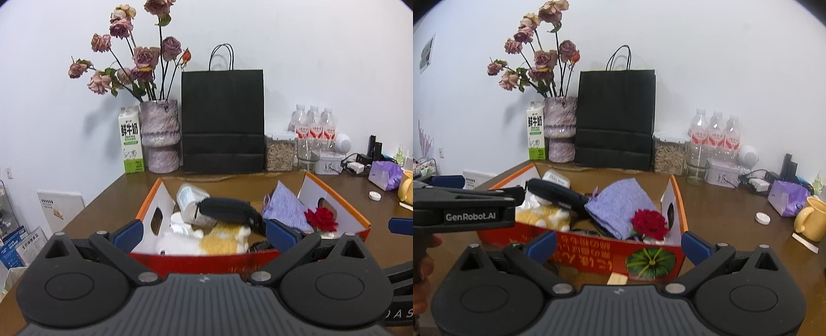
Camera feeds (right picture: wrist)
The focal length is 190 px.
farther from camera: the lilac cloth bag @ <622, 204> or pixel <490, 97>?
pixel <490, 97>
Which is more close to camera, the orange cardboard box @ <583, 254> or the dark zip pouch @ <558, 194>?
orange cardboard box
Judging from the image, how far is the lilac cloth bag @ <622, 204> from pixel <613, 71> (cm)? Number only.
46.1
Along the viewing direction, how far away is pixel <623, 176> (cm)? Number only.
42.9
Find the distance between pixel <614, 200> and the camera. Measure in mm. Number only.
315
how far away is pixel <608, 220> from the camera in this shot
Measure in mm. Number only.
278
